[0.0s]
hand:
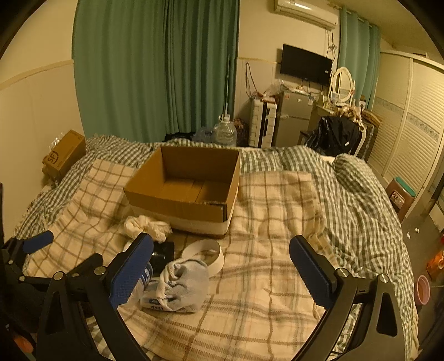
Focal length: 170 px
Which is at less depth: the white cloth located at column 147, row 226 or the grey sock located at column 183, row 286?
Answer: grey sock
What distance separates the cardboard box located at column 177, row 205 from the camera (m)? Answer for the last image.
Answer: 0.298
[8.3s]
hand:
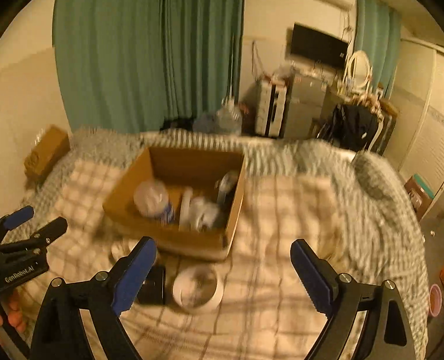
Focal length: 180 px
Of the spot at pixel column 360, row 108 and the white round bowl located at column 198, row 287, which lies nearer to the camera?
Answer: white round bowl located at column 198, row 287
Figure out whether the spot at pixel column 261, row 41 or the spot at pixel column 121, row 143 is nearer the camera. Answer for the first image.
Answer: spot at pixel column 121, row 143
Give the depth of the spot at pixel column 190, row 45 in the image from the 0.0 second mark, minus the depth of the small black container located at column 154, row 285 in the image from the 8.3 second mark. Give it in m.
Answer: 1.322
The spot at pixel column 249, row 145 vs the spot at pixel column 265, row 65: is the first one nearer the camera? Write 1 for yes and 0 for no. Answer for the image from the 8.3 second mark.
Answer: 1
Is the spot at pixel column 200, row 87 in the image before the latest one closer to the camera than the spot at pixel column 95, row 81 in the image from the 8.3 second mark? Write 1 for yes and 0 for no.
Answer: 0
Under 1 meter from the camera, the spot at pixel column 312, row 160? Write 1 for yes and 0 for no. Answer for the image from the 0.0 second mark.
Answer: 1
